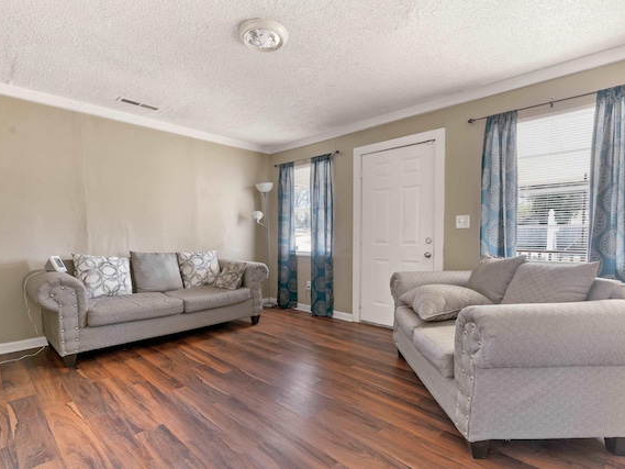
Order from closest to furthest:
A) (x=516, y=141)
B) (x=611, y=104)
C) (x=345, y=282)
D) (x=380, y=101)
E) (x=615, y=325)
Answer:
(x=615, y=325), (x=611, y=104), (x=516, y=141), (x=380, y=101), (x=345, y=282)

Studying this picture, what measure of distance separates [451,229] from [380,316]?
1.32 metres

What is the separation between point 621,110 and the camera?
229cm

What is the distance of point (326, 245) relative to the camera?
13.9ft

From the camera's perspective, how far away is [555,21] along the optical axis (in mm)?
2039

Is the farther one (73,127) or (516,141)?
(73,127)

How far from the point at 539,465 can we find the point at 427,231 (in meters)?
2.22

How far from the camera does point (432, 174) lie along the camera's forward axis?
132 inches

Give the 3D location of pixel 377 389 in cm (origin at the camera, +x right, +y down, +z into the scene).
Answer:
(45, 108, 224)

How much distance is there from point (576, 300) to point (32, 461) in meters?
2.89

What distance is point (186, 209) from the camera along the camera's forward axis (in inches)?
167

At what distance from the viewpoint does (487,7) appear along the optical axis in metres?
1.92

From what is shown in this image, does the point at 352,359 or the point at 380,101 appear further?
the point at 380,101

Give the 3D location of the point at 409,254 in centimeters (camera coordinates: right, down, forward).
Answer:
(107, 22, 355)

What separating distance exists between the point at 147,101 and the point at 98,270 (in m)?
1.78

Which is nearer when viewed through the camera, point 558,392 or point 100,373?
point 558,392

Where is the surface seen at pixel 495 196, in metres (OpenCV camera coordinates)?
(1.61, -0.34, 2.81)

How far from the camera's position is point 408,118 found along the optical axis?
352cm

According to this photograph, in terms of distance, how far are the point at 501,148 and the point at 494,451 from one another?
2.33 meters

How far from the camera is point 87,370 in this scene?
2.60m

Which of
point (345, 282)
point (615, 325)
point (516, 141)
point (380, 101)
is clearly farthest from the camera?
point (345, 282)

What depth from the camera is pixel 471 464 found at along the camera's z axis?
150 centimetres

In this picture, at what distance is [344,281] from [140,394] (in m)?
2.54
